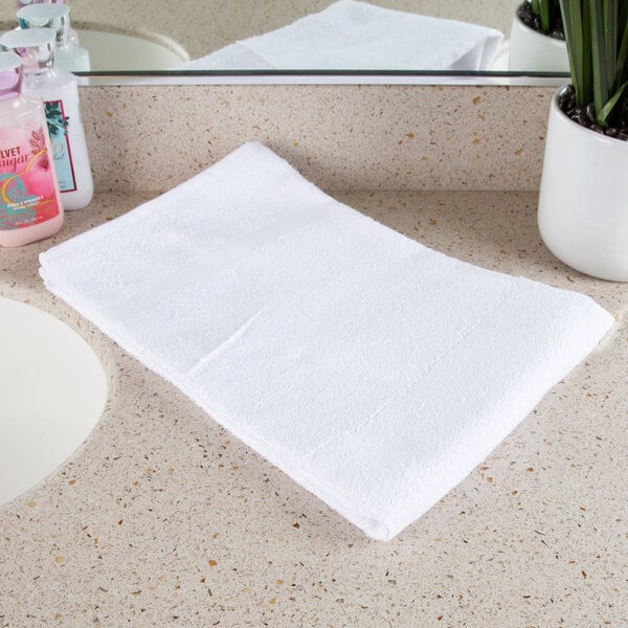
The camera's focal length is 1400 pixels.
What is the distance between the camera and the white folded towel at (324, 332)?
About 1199 millimeters
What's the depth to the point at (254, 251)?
About 1287 millimeters
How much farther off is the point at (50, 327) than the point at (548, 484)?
About 189 millimeters
